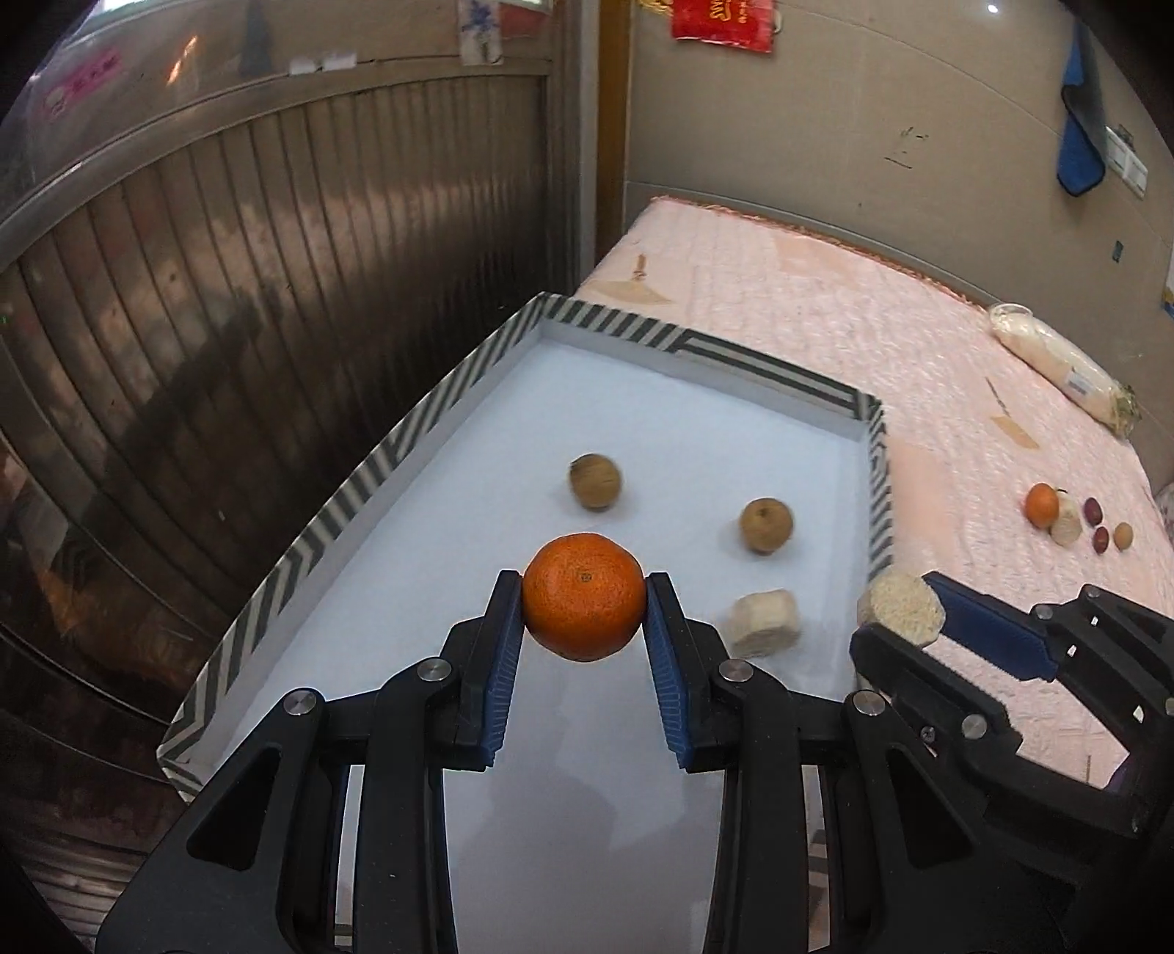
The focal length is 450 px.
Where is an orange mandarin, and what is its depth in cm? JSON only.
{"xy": [584, 596], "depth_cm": 10.6}
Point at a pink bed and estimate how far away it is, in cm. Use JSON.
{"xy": [844, 309], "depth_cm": 36.9}
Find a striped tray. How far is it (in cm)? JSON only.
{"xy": [412, 434], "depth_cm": 20.5}
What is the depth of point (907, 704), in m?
0.079
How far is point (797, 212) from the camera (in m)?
0.615
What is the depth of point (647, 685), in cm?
15.9
